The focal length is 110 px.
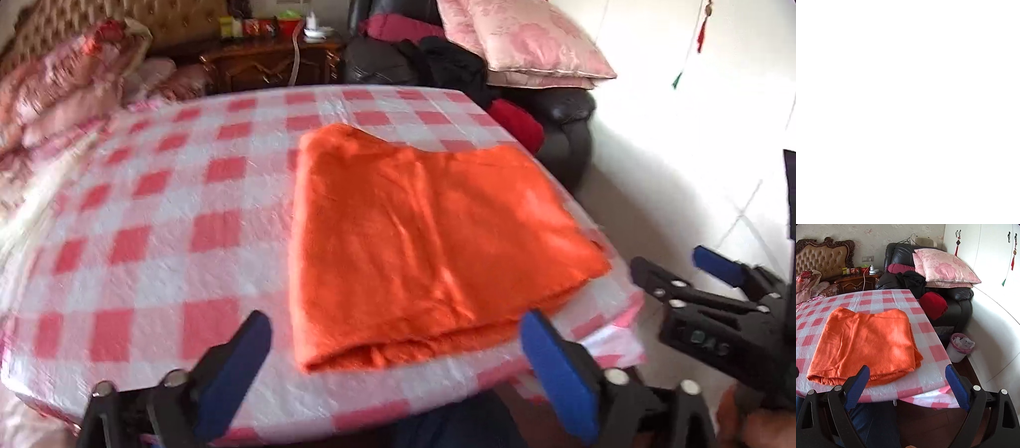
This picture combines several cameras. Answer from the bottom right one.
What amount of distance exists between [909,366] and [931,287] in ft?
2.764

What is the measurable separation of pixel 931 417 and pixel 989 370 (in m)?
0.639

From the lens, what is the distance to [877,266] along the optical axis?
4.239 feet

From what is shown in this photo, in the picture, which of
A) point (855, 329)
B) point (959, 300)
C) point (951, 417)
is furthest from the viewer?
point (959, 300)

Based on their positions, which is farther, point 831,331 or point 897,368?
point 831,331

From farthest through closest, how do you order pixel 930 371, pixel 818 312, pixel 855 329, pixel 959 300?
pixel 959 300 → pixel 818 312 → pixel 855 329 → pixel 930 371

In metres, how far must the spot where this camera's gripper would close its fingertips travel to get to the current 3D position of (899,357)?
0.096

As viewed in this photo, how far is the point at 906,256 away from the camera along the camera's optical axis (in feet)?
3.172

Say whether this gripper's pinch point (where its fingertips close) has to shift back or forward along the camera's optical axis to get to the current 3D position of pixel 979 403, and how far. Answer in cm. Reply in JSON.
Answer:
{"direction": "back", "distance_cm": 8.0}

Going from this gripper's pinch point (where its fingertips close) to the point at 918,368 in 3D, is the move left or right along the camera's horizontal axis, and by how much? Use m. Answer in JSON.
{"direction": "right", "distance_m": 0.024}

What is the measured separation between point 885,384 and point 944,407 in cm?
21.1

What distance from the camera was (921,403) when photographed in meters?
0.278

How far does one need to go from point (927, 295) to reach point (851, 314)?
557 millimetres

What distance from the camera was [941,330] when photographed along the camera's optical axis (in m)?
0.967

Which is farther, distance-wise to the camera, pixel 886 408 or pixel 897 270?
pixel 897 270

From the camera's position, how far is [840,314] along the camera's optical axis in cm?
30.9

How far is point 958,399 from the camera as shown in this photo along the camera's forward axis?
0.226 feet

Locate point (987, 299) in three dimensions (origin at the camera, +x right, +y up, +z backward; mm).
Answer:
(691, 319, -701)

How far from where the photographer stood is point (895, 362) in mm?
213

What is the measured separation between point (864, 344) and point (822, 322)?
0.922 ft

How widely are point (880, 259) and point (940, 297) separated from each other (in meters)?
1.151

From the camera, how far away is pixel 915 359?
0.757 feet

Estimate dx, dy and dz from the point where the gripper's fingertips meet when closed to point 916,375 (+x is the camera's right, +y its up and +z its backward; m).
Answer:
(0.019, -0.054, -0.113)

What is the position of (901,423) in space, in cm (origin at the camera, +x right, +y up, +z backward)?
(-4.7, -63.7, -58.2)

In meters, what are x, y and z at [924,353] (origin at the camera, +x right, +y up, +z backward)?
(0.044, -0.049, -0.289)

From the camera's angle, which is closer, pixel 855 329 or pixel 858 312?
pixel 855 329

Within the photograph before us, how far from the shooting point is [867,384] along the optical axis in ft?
0.658
